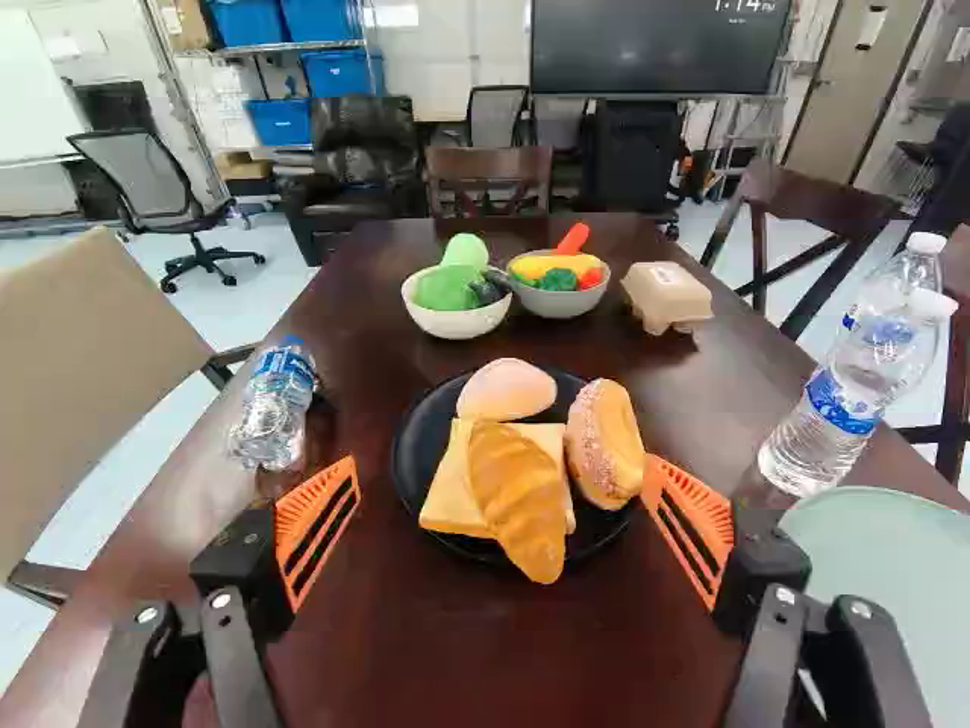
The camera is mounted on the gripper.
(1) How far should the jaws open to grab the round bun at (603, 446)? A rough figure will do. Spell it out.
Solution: Seven centimetres.
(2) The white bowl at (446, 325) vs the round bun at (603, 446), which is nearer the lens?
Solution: The round bun.
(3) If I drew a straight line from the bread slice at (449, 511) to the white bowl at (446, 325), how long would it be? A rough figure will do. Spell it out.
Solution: Twenty-eight centimetres.
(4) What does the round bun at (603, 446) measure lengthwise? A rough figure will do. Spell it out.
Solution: Twelve centimetres.
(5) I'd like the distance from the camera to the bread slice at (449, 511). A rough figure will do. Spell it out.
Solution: Twenty-eight centimetres.
